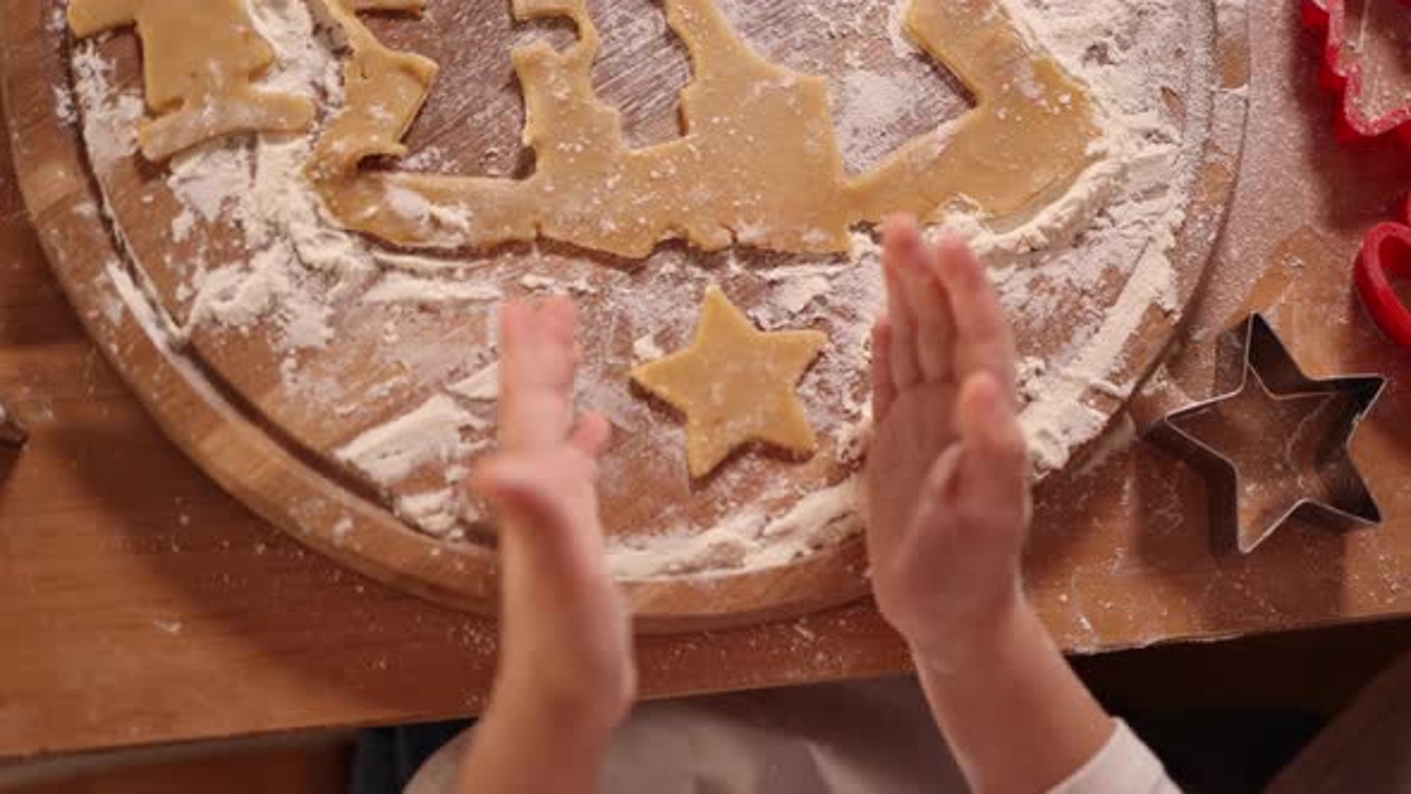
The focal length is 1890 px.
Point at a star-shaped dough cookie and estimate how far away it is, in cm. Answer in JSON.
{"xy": [735, 386], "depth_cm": 57.9}
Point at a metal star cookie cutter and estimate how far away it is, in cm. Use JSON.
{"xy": [1330, 448], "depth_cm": 59.3}
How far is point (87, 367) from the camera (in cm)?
58.1
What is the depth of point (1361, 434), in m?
0.607
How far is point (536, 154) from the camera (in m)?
0.601
